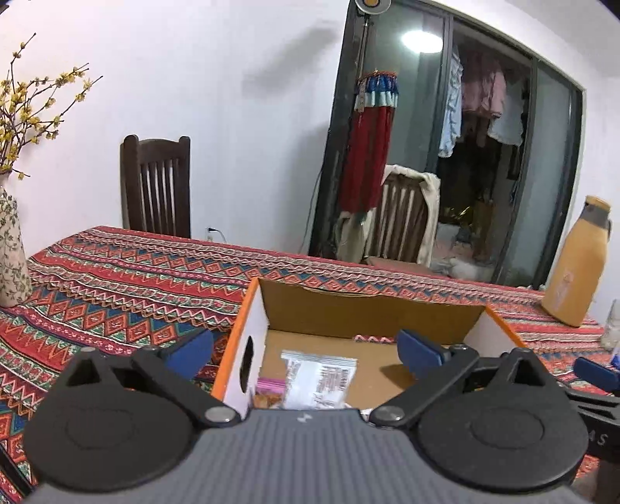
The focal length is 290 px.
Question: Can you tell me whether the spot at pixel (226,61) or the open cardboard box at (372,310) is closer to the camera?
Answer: the open cardboard box at (372,310)

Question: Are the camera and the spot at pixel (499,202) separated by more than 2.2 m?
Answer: yes

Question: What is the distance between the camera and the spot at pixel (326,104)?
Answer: approx. 1.65 m

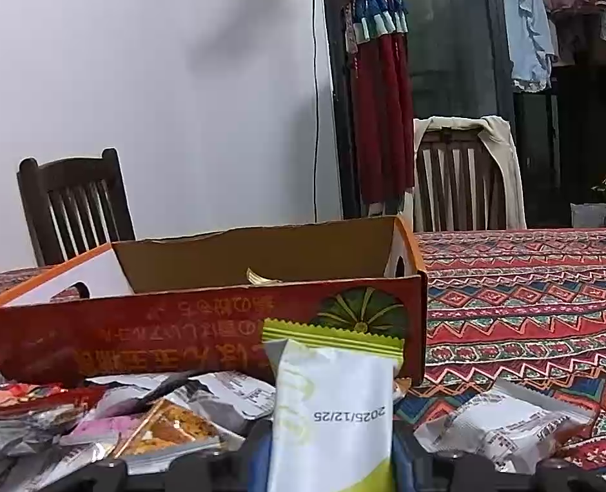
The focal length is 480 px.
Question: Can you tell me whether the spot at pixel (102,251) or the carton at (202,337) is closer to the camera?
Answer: the carton at (202,337)

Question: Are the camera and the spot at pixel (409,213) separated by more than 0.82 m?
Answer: yes

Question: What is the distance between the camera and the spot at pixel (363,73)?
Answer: approx. 1.55 m

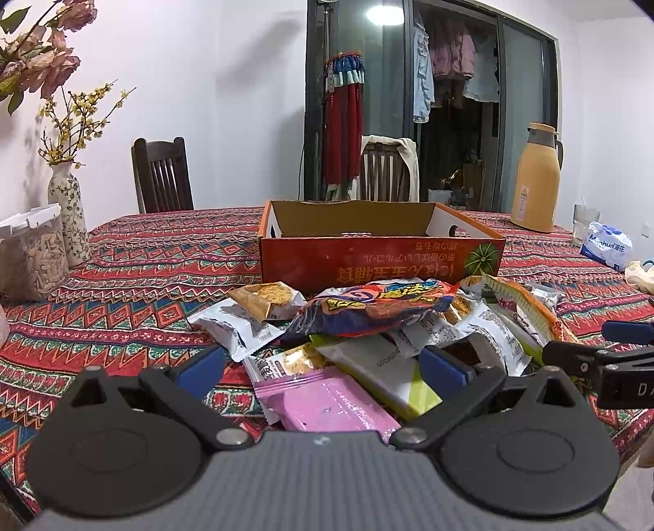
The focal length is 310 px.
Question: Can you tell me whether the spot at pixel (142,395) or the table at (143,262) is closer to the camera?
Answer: the spot at pixel (142,395)

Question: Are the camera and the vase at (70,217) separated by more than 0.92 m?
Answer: no

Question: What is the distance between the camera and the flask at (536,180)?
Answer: approx. 0.66 m

